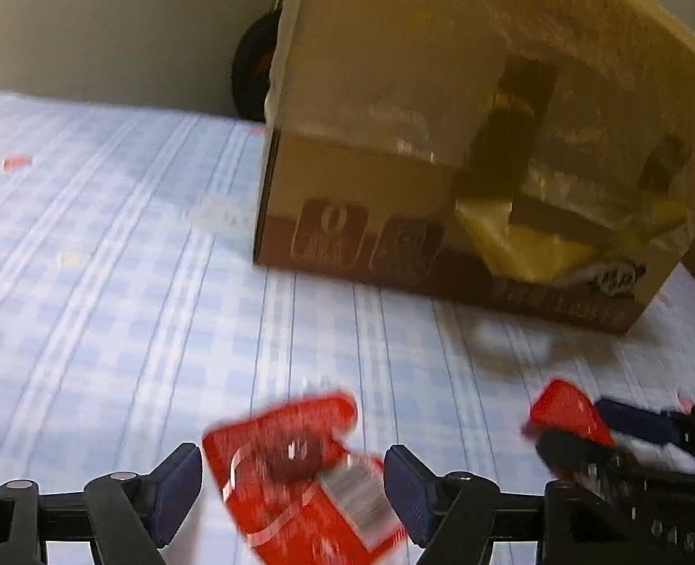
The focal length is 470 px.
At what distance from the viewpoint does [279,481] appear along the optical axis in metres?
0.167

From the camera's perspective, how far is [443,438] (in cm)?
20.9

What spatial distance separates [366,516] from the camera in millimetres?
167

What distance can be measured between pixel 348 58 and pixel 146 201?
17.0 cm

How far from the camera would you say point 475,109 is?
8.23 inches

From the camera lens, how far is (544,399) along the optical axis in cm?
23.9

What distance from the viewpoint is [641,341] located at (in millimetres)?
336

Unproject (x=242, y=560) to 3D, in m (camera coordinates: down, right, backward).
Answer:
(0.095, -0.034, -0.139)

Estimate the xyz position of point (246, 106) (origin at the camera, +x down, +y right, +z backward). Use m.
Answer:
(-0.517, -0.281, -1.289)

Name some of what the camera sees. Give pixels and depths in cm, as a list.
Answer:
- red snack packet [306, 490]: 16.8 cm
- blue checked cloth [15, 292]: 19.7 cm

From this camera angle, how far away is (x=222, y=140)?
1.293ft

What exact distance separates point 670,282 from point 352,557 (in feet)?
1.666

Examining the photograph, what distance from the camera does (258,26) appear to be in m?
1.164

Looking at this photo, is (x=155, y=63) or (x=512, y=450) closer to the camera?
(x=512, y=450)

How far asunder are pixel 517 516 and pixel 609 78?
0.215 metres

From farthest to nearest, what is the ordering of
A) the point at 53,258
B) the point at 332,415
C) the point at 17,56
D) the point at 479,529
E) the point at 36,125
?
the point at 17,56
the point at 36,125
the point at 53,258
the point at 332,415
the point at 479,529

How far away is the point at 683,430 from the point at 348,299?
20.7 centimetres

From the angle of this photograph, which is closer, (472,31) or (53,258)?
(472,31)
